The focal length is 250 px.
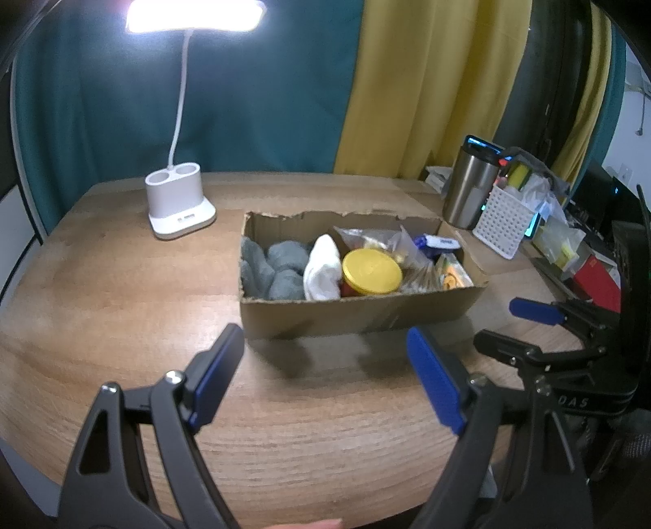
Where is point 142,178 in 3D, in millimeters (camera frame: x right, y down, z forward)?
(-417, -195, 434)

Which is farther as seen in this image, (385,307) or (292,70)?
(292,70)

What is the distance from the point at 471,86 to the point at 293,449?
2.501 feet

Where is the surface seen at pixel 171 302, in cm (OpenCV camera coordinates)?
(-17.0, 4.3, 23.7)

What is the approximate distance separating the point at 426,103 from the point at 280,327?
1.856 feet

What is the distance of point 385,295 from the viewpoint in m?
0.198

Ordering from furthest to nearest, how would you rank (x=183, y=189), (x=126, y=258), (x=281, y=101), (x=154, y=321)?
(x=281, y=101)
(x=183, y=189)
(x=126, y=258)
(x=154, y=321)

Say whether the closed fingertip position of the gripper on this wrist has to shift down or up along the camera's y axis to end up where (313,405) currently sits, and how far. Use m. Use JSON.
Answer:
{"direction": "down", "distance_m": 0.086}

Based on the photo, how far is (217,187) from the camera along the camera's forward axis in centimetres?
44.0

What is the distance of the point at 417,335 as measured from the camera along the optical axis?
0.100 meters

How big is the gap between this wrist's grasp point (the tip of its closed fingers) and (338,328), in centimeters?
10.5

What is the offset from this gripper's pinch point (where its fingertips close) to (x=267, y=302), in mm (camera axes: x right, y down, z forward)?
(-42, -6, 48)

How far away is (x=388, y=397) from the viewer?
0.658 feet

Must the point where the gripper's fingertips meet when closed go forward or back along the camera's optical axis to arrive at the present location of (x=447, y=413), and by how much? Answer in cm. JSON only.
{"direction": "back", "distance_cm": 6.6}

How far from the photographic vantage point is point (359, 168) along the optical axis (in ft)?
1.833

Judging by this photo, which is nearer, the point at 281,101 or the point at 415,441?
the point at 415,441

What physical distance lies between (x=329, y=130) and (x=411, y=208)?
237mm

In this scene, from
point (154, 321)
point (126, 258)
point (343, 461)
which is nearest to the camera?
point (343, 461)

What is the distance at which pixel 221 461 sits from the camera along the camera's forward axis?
0.447ft

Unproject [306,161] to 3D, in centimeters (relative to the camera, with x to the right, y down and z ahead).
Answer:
(-3.9, -22.7, 52.2)

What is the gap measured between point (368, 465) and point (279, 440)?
0.250ft

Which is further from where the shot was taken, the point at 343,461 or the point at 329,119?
the point at 329,119

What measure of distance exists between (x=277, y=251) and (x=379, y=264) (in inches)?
4.13

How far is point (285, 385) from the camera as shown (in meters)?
0.198

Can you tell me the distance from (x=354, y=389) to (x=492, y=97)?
27.64 inches

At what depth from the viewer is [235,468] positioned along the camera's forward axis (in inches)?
5.32

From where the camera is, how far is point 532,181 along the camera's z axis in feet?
1.031
